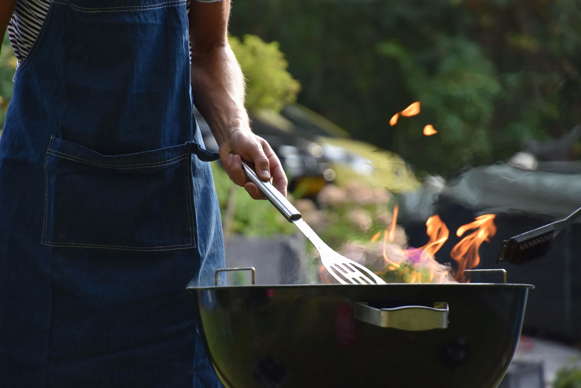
Which one is more distant from the lens: the stainless steel handle @ [404, 317] or the metal spatula @ [326, 252]?
metal spatula
Q: distance between the stainless steel handle @ [404, 317] and the apron pocket @ [118, 198]? In cm, please. Just the number.
61
What's the length of the vector from point [531, 253] to point [158, 281]? In cm, please. Just the number.
68
Estimate depth: the apron pocket @ [118, 198]. In cm, please. Just the number.
156
Depth of point [22, 227] from the viewer? In cm, please. Just the number.
156
How far does the camera sit from point [141, 129]? In cm, please. Just the number.
159
depth from camera for point [531, 253]
In cm, please. Just the number.
153
how far the metal spatula @ [326, 252] from point [141, 129]
In cm, please. Just the number.
43
